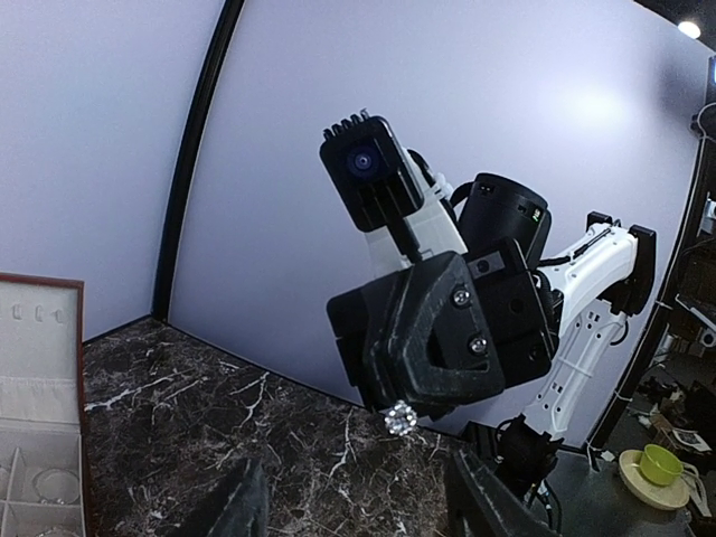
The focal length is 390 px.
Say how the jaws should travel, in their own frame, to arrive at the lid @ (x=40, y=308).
left: 0.329m / down: 0.077m / forward: 0.207m
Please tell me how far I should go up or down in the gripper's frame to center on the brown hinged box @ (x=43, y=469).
down: 0.243m
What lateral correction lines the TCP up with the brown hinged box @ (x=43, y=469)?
left: 0.353m
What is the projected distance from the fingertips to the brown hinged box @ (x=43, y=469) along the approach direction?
0.118m
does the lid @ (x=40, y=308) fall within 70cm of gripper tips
yes
